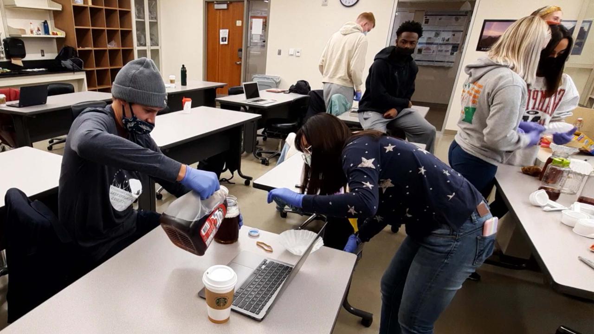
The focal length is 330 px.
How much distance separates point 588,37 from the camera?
4281 mm

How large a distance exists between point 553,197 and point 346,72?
247 centimetres

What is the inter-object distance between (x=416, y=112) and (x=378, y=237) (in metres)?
1.26

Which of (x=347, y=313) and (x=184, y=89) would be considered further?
(x=184, y=89)

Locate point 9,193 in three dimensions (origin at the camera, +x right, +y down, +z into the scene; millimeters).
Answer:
(-986, 90, 1131)

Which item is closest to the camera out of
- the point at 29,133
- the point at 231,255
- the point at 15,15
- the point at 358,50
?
the point at 231,255

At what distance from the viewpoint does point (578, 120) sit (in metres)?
2.67

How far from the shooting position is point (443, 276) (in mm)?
1125

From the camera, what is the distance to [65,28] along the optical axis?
544 centimetres

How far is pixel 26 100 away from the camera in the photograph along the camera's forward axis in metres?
2.76

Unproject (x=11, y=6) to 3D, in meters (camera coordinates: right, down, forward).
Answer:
(-4.10, -2.31, 4.74)

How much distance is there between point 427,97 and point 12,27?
7149 millimetres

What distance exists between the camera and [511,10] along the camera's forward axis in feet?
16.4

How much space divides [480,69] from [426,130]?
1374 millimetres

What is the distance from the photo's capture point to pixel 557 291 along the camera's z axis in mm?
1035

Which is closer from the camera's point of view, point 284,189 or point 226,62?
point 284,189

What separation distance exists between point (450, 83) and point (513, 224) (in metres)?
4.87

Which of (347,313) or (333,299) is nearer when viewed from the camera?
(333,299)

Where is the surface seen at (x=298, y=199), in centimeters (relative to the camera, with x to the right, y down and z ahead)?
(1, 12, 118)

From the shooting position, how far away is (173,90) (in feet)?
13.8

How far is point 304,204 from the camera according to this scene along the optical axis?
1148 millimetres

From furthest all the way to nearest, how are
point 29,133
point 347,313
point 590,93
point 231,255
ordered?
point 590,93, point 29,133, point 347,313, point 231,255

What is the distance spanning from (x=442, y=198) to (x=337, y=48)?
2943mm
